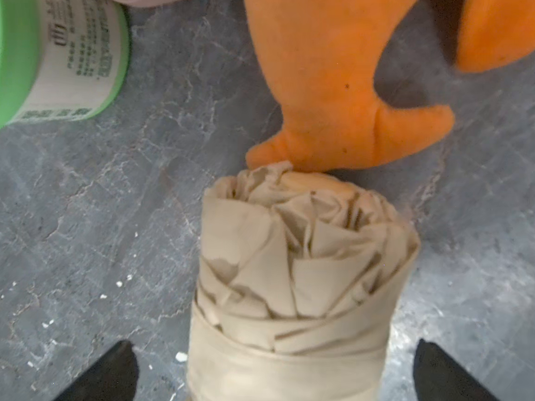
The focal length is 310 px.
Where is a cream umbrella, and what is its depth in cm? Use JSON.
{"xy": [310, 247], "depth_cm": 7.9}
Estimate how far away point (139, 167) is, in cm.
13.7
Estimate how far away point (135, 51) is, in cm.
12.4
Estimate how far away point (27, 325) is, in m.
0.176
